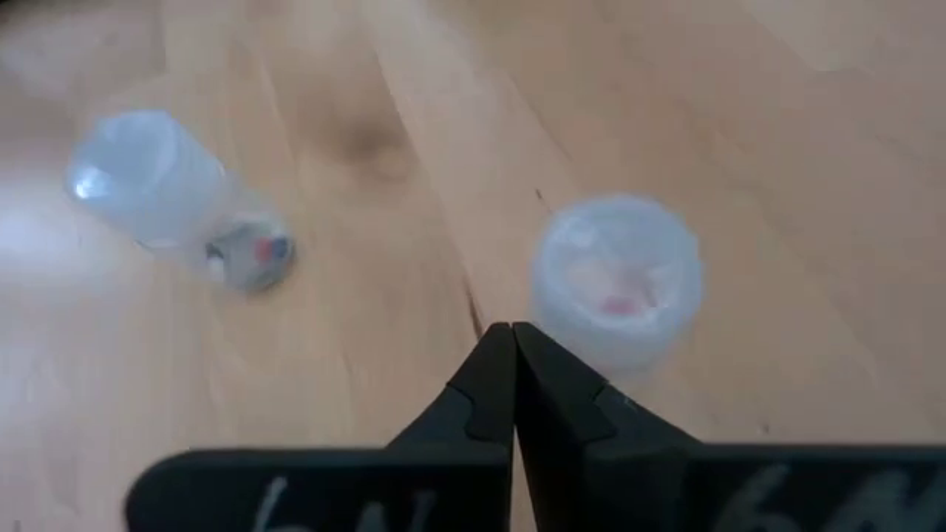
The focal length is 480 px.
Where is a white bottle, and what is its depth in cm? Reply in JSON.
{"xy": [150, 179], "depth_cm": 12.4}
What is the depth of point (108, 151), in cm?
12.8
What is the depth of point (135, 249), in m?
0.187
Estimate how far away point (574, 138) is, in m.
0.175
